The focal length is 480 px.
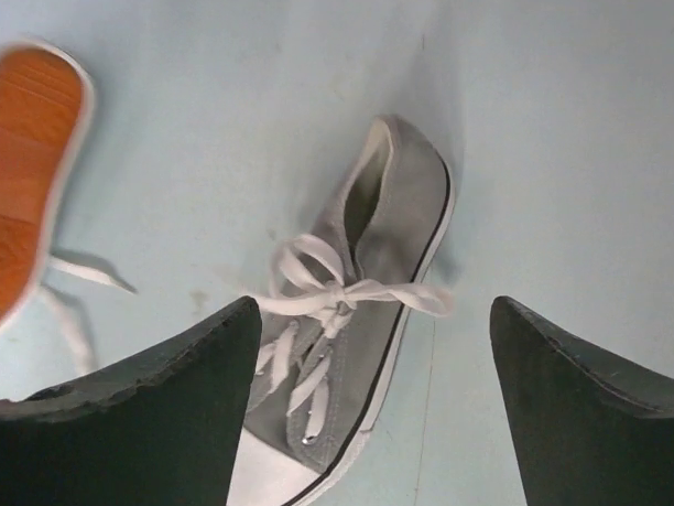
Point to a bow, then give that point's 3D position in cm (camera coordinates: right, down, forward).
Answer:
[336, 294], at (0.0, 2.2, 25.5)

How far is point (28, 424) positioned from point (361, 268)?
217 millimetres

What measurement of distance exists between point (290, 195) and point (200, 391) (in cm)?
24.2

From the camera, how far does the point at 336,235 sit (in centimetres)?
25.9

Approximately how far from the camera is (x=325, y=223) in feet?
0.867

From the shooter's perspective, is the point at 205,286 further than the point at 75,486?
Yes

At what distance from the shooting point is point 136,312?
14.28 inches

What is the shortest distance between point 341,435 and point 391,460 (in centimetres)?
4.5

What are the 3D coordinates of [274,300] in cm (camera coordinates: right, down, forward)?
(-3.4, 2.6, 26.9)

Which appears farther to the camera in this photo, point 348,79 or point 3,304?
point 3,304

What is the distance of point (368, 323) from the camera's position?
0.273 meters

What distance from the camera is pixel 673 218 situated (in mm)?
262

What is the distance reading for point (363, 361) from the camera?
27.7 cm

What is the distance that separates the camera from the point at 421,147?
259 millimetres

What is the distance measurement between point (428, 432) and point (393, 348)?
0.061m

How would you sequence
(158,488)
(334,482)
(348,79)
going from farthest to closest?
(348,79) > (334,482) > (158,488)

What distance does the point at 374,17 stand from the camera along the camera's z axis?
326 mm

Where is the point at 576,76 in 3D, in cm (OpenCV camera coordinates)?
(15.0, -11.1, 28.4)
